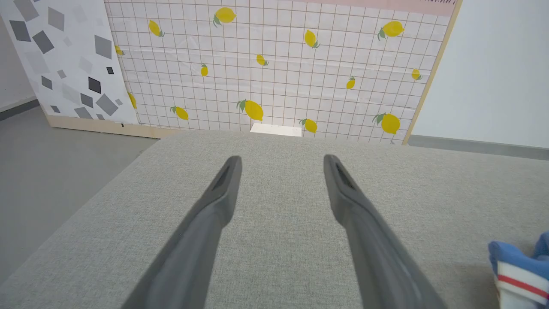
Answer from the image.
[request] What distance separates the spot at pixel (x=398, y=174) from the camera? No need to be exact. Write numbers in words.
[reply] thirty-two centimetres
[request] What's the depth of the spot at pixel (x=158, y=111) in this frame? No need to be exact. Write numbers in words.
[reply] ninety-five centimetres
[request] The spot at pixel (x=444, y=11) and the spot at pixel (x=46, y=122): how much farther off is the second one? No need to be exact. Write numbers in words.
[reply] forty-nine centimetres
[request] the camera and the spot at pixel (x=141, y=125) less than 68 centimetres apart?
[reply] no
